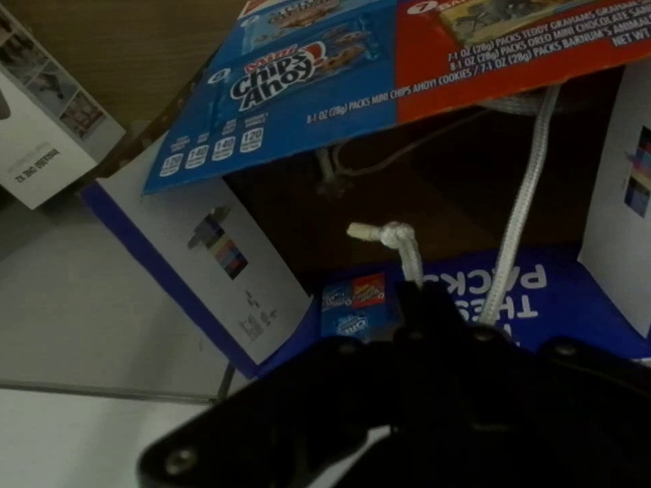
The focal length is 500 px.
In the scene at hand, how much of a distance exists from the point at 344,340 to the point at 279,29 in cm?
23.7

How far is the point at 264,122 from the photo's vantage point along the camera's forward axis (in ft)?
0.715

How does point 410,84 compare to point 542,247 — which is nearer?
point 410,84

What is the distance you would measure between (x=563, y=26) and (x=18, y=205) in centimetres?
58.7

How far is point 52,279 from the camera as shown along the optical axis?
471 mm

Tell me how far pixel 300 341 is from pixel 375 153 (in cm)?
20.0

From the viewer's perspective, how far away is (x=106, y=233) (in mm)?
514

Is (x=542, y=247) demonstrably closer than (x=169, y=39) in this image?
Yes

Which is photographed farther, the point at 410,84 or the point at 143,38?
the point at 143,38

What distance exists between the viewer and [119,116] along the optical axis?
0.479 m

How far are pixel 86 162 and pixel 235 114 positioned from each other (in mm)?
276

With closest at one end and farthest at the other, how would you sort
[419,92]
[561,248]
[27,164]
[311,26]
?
[419,92]
[311,26]
[561,248]
[27,164]

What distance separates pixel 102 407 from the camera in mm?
360

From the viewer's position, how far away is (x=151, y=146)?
25.3cm

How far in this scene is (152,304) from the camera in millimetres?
430

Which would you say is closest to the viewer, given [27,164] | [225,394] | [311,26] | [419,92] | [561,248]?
[419,92]

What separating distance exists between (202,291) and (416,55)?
0.556ft

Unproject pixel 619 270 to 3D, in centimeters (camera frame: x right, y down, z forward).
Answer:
(15.2, 1.4, 25.6)

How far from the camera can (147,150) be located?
0.251 metres

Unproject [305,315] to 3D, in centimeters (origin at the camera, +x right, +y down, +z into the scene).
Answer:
(-1.4, 4.9, 34.0)

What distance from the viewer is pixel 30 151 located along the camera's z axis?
447 mm

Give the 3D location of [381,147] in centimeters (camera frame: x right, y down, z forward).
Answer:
(5.0, -8.7, 44.6)

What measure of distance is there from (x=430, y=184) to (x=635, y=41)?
0.265 metres
